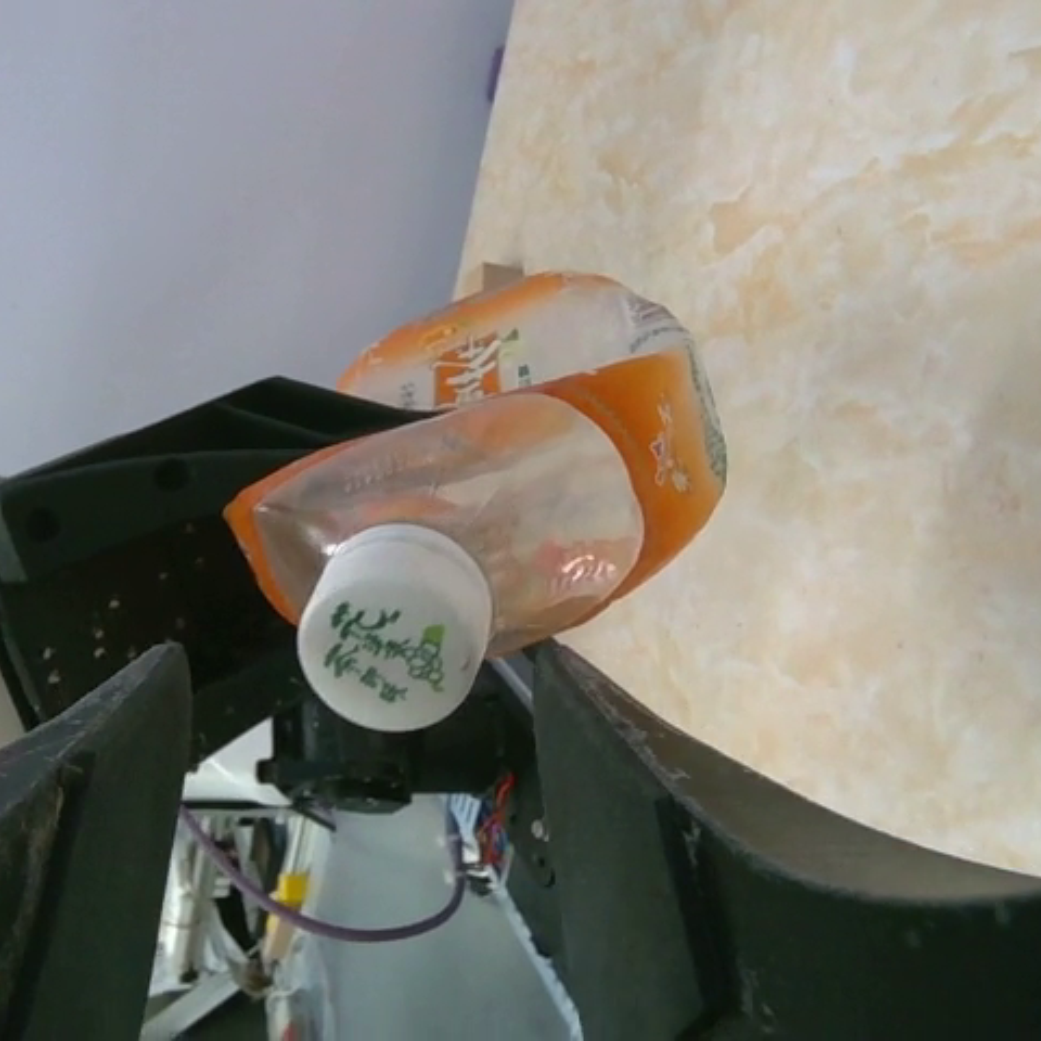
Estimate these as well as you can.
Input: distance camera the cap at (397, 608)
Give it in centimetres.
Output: The cap at (397, 608) sits about 14.5 cm away.
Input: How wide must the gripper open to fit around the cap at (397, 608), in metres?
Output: Maybe 0.028 m.
